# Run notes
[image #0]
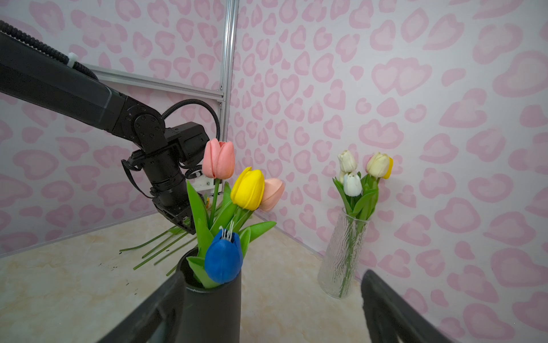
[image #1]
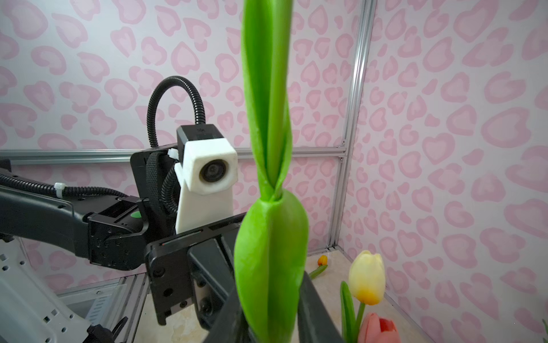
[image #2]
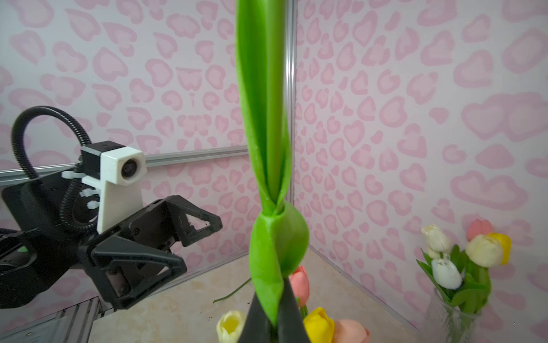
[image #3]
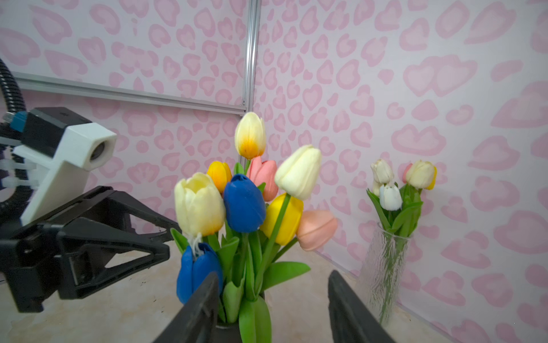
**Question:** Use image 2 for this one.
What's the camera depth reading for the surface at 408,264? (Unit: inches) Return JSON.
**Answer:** {"value_in": 20.1}

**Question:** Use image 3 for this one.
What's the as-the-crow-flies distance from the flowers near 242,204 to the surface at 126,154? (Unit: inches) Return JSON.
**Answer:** {"value_in": 23.8}

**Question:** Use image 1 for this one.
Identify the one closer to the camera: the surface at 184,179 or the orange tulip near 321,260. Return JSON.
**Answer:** {"value": "surface at 184,179"}

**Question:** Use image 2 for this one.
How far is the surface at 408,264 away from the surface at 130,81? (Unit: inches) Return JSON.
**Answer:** {"value_in": 35.3}

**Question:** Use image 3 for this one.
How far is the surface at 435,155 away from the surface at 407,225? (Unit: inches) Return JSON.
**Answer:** {"value_in": 7.0}

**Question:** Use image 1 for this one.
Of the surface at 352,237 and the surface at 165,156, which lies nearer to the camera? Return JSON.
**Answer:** {"value": "surface at 165,156"}

